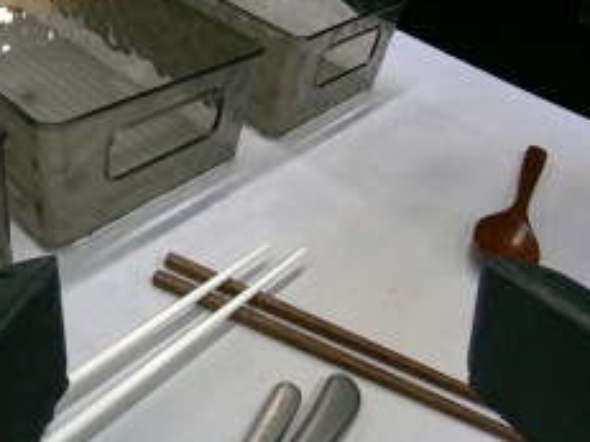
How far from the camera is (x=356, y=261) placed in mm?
327

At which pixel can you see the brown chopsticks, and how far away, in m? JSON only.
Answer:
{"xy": [323, 338], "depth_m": 0.278}

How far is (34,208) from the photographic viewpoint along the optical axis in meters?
0.26

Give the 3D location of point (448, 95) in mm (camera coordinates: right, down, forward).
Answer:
(137, -113, 531)

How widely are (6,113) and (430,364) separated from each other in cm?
23.2

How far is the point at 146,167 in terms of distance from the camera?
293 mm

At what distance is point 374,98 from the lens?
48.8cm

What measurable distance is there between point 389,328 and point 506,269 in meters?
0.21

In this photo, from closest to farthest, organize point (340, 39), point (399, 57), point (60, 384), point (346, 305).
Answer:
point (60, 384)
point (346, 305)
point (340, 39)
point (399, 57)

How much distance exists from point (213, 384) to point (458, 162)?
0.28m

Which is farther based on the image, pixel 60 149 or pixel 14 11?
pixel 14 11

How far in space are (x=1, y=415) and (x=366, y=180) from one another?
13.42 inches

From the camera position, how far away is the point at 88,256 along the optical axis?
274mm

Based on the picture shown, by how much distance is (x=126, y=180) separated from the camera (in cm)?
28.4

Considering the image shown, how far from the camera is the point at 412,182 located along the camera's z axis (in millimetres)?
406

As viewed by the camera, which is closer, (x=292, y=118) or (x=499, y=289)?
(x=499, y=289)

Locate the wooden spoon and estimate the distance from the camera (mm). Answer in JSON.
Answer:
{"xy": [512, 228], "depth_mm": 360}

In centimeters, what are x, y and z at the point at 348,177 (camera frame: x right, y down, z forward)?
(3.5, -2.9, 38.9)

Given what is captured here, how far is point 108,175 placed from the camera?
0.27 metres
